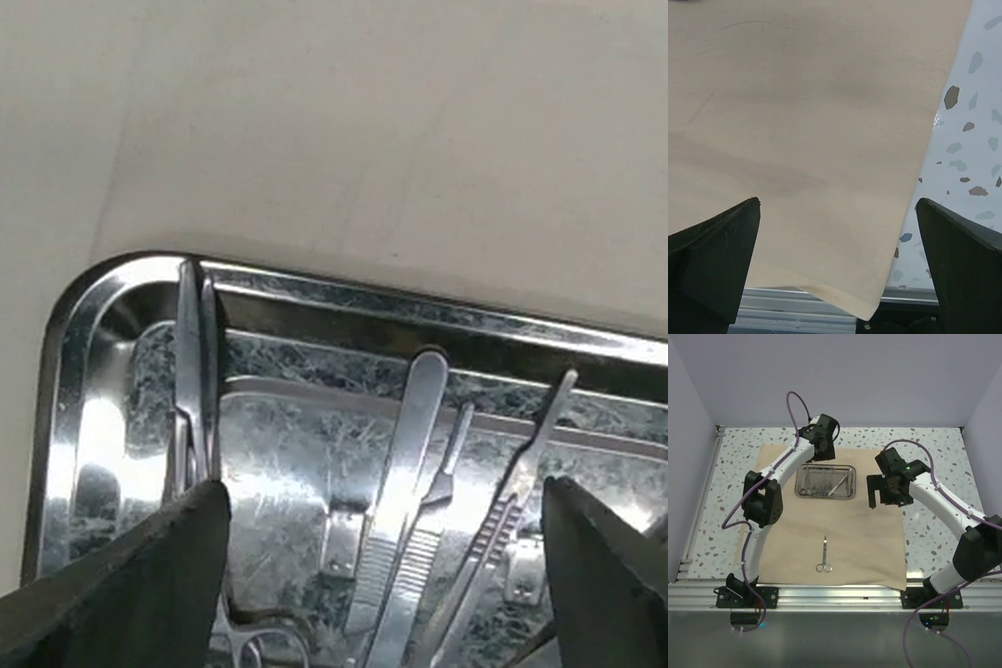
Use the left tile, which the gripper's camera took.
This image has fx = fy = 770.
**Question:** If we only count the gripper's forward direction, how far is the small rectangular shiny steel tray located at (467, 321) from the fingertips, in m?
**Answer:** 0.081 meters

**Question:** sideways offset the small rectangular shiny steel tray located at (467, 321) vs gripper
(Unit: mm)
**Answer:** 20 millimeters to the right

